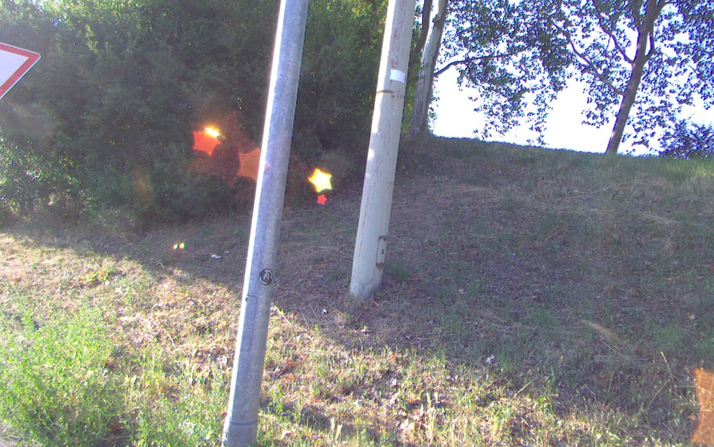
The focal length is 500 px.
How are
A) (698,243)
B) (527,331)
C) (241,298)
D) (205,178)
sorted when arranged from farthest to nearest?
1. (205,178)
2. (698,243)
3. (241,298)
4. (527,331)

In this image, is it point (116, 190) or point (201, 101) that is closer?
point (116, 190)

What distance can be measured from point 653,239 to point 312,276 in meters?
5.01

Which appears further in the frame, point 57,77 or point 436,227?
point 57,77

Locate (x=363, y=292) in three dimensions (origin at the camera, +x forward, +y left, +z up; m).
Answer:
(5.62, -0.08, -0.74)

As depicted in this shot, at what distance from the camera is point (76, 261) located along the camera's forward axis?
7.97m

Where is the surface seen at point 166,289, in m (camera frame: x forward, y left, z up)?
(6.48, 2.37, -0.80)

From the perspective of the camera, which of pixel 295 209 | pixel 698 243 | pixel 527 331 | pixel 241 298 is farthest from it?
pixel 295 209

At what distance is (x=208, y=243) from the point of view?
7.86 metres

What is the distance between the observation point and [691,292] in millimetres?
5531

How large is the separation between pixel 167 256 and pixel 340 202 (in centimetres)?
333

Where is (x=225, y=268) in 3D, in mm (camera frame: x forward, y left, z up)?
(6872, 1744, -588)

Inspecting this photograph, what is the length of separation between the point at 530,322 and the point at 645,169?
22.5 ft

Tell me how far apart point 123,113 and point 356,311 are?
5821 mm

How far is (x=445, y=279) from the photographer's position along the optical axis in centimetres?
604

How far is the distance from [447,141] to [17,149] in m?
9.50

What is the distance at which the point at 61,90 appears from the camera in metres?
9.72

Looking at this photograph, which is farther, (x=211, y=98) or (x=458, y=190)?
(x=458, y=190)

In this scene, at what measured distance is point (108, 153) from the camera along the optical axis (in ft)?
31.0

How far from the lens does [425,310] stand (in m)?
5.33

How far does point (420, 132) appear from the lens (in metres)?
13.9

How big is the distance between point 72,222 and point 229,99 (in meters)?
4.03

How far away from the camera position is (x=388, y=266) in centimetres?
631
